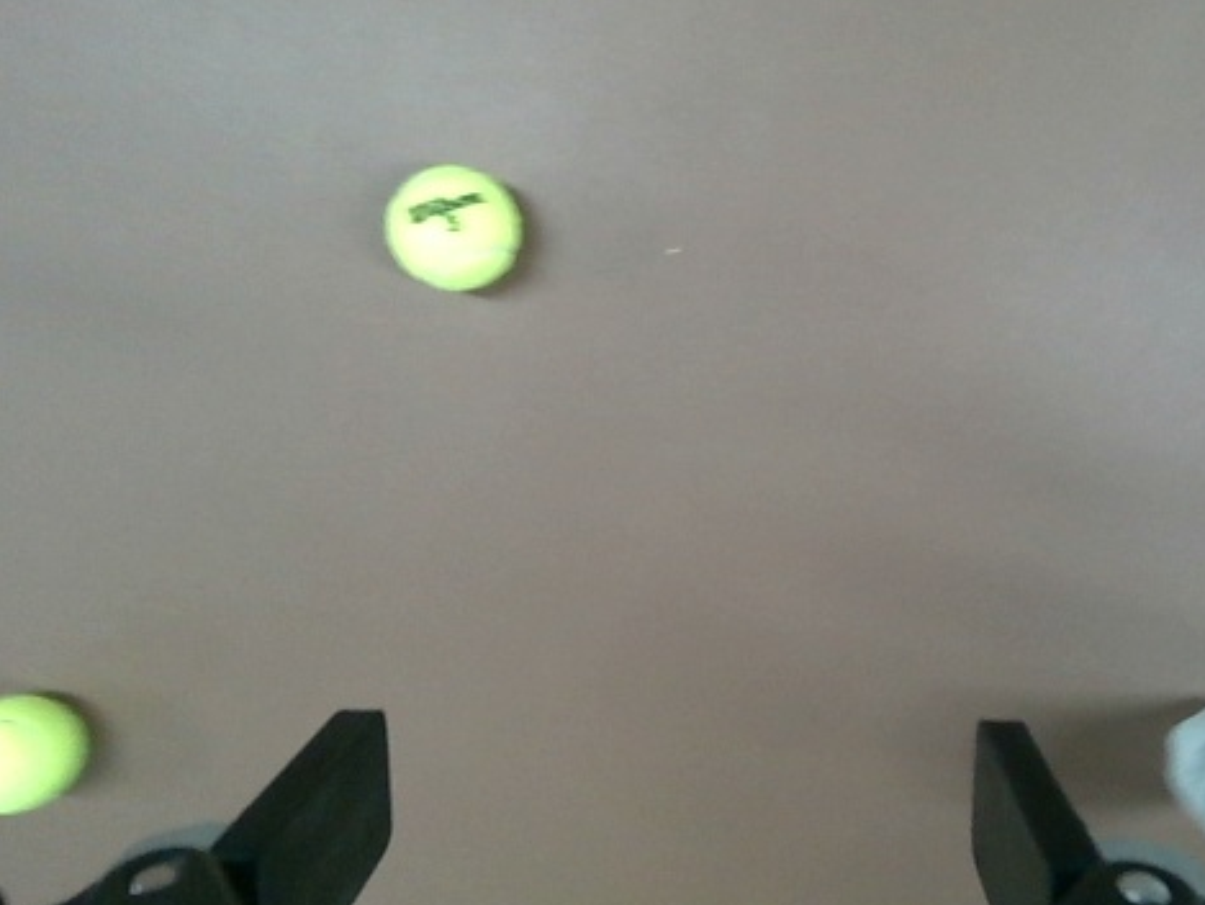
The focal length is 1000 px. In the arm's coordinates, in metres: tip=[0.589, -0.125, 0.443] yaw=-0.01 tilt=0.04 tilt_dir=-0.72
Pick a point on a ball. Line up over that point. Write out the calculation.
Ball: at (448, 219)
Spot straight below the gripper: (705, 416)
Offset right in the image ≈ -0.134 m
Offset up in the image ≈ 0.117 m
Image right, in the arm's axes = (cos(yaw), sin(yaw)) = (cos(-0.01), sin(-0.01)) = (1.000, -0.010)
Image up, in the arm's axes = (-sin(yaw), cos(yaw)) = (0.010, 1.000)
Move = offset right × image right + offset up × image up = -0.134 × (1.000, -0.010) + 0.117 × (0.010, 1.000) = (-0.133, 0.118) m
New position = tip + move = (0.589, -0.125) + (-0.133, 0.118) = (0.456, -0.007) m
Distance to move = √((-0.133)² + 0.118²) = 0.178 m
Lined up already (within 0.02 m)? 0.178 ≥ 0.02, so no
